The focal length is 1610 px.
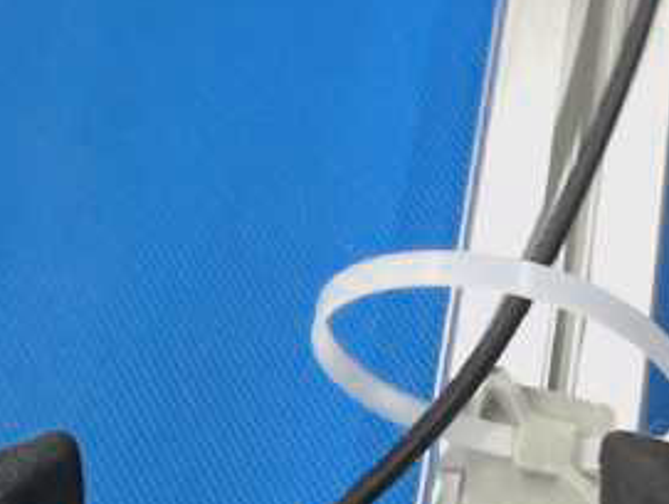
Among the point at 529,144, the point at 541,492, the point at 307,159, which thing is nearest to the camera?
the point at 541,492

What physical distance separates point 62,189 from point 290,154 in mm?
39

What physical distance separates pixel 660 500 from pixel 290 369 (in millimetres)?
129

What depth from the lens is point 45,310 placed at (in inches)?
10.20

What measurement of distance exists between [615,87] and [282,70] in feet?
0.199

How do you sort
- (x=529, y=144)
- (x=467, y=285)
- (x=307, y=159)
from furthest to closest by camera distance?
(x=307, y=159) > (x=529, y=144) > (x=467, y=285)

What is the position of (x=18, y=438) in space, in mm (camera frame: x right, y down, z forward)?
(-49, 29, 247)

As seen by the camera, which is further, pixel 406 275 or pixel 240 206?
pixel 240 206

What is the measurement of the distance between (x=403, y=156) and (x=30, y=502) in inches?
6.08

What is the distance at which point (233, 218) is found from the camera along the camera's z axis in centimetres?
27.0

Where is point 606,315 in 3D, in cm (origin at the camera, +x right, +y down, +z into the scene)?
(3.1, 0.7, 18.1)

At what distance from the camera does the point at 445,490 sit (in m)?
0.218

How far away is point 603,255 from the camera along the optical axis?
24.3cm

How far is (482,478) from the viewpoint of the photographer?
216mm

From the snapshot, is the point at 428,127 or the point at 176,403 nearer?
the point at 176,403

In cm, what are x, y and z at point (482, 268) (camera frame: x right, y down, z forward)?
(1.6, 0.2, 17.7)

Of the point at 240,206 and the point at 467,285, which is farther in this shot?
the point at 240,206

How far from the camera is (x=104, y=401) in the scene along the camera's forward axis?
0.251 m

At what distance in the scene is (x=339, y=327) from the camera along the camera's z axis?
0.261 m

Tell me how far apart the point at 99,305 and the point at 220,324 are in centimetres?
2.0

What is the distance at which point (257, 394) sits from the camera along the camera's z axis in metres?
0.255

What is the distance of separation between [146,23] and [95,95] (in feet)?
0.058

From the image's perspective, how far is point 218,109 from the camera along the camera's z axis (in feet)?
0.923
